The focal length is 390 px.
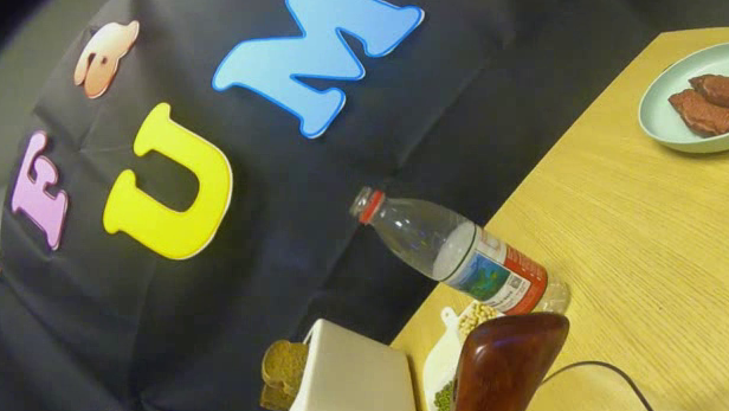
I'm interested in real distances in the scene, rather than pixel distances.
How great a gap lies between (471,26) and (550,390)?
66.1cm

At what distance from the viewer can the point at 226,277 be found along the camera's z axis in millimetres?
810

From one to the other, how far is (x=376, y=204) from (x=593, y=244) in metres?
0.224

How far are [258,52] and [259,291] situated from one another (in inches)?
22.37

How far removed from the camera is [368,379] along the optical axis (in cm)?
43.9

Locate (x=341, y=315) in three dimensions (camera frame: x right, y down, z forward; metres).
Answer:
(-0.057, 0.268, 0.808)

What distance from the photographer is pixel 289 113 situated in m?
0.703

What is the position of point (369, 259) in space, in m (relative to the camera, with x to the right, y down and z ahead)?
(0.011, 0.124, 0.764)

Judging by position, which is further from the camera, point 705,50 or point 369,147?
point 369,147

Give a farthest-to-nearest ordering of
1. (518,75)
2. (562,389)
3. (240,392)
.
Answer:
(240,392) > (518,75) > (562,389)

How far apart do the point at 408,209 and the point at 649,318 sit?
0.219m

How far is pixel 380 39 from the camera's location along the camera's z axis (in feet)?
2.114

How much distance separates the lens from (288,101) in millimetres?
697

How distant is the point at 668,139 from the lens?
0.988 feet

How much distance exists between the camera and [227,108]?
714 mm

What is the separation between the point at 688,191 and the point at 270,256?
2.423 feet

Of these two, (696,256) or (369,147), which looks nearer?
(696,256)

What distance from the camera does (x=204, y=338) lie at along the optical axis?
2.779 ft

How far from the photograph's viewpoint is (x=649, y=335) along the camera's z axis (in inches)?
8.05

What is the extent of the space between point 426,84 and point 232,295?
63.8 cm

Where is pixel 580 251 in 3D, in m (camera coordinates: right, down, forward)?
(0.222, 0.048, 0.346)

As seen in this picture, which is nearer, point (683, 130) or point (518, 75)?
point (683, 130)

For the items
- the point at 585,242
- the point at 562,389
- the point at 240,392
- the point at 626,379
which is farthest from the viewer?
the point at 240,392
